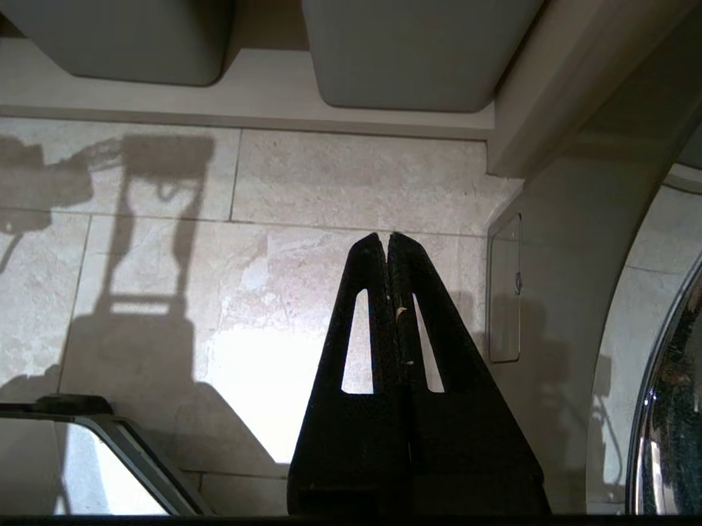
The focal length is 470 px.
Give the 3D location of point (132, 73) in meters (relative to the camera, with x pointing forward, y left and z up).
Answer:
(0.624, 0.290, 0.252)

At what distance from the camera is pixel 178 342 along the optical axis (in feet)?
2.01

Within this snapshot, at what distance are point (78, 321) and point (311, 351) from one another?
31.0 centimetres

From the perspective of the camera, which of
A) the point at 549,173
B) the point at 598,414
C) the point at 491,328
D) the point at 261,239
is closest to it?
the point at 598,414

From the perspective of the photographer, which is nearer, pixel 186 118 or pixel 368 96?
pixel 368 96

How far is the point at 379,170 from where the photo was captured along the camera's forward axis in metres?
0.66

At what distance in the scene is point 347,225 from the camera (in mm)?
645

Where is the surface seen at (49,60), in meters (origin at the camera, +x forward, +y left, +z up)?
(0.656, 0.423, 0.285)

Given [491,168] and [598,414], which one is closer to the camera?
[598,414]

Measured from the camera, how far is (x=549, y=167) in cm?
43.7

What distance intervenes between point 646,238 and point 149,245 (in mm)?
578

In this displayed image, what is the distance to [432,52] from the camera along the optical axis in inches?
20.05

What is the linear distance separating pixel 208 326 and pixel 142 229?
16.5cm

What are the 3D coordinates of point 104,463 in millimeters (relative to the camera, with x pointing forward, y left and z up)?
(352, 186, -151)

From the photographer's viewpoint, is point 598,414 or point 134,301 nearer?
point 598,414

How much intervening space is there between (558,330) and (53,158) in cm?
68.5

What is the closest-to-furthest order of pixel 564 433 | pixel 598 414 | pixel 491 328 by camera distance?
pixel 598 414
pixel 564 433
pixel 491 328

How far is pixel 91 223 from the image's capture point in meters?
0.65

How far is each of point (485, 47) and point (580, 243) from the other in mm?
256

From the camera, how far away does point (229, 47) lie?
2.151 ft

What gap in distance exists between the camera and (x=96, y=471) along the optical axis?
0.35 m

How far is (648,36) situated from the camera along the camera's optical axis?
0.36 metres

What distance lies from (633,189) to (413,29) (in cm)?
28.7
